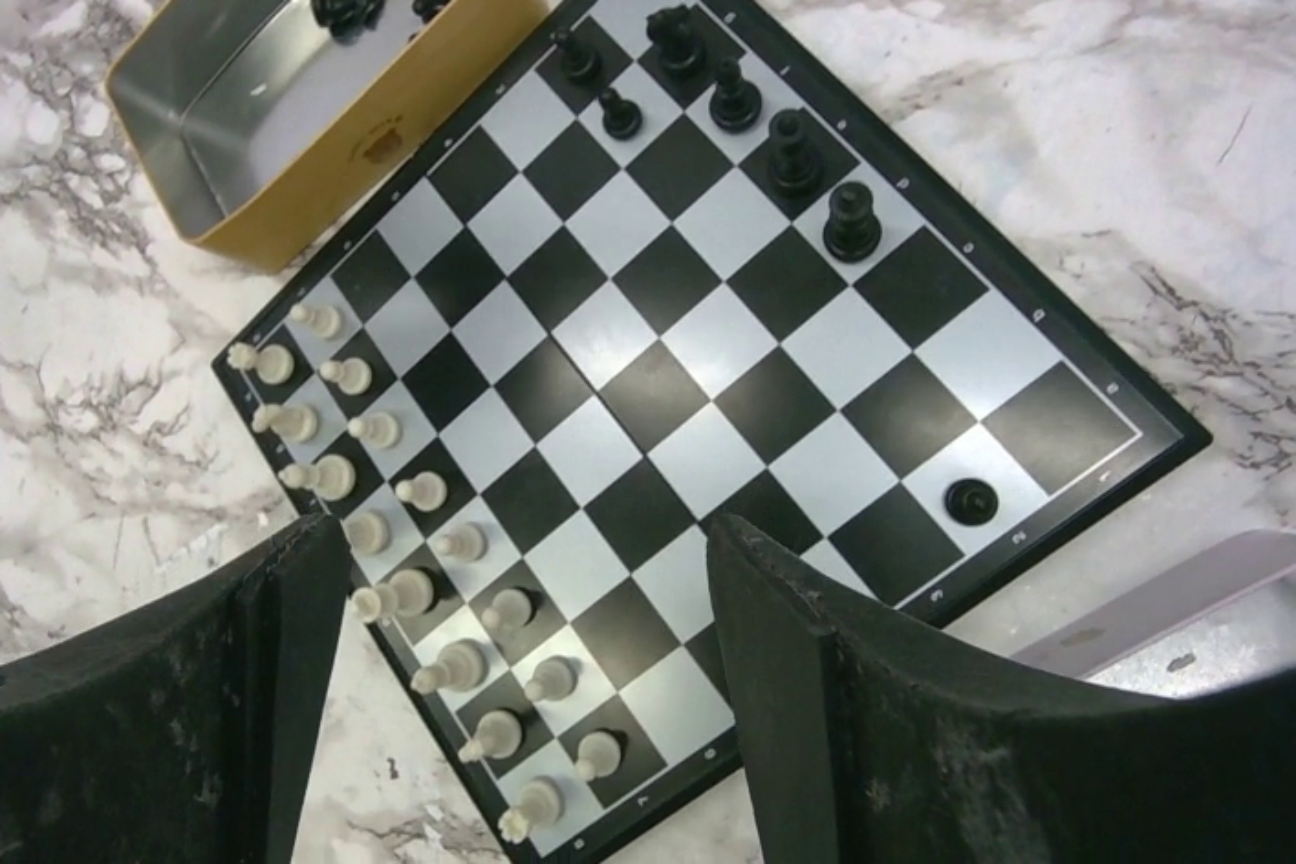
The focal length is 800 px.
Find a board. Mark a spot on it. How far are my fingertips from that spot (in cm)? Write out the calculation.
Where the fingertips would meet: at (523, 530), depth ≈ 14.9 cm
Board: at (647, 370), depth ≈ 30.5 cm
Ahead = object depth − fingertip depth = 30.5 − 14.9 = 15.6 cm
Right of the fingertips ≈ 4.2 cm
Down from the fingertips ≈ -4.1 cm
Distance = √(ahead² + right² + down²) = √(15.6² + 4.2² + (-4.1)²) = 16.7 cm
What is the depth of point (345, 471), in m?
0.345
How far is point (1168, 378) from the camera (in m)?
0.258
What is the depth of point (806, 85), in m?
0.292
